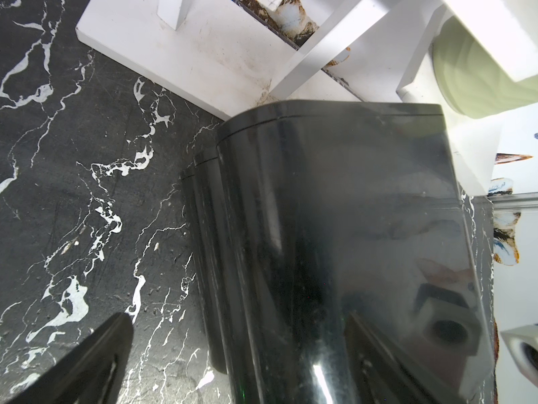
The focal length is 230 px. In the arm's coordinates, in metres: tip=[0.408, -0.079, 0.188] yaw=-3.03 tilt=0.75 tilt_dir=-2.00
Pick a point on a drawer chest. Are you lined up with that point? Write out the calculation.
Drawer chest: at (325, 227)
Spot straight below the gripper: (172, 268)
Gap right in the image: about 0.044 m
Gap up in the image: about 0.038 m
Image right, in the arm's axes = (cos(yaw), sin(yaw)) = (cos(-3.03), sin(-3.03)) = (-0.994, -0.111)
Image up, in the arm's axes = (-sin(yaw), cos(yaw)) = (0.111, -0.994)
Move = gap right * image right + gap up * image up = 0.044 * (-0.994, -0.111) + 0.038 * (0.111, -0.994) = (-0.040, -0.043) m
Target = tip + move = (0.408, -0.079) + (-0.040, -0.043) = (0.368, -0.122) m
Length of the move = sqrt((-0.040)^2 + (-0.043)^2) = 0.059 m
Lined up (within 0.02 m)? 0.059 >= 0.02, so no
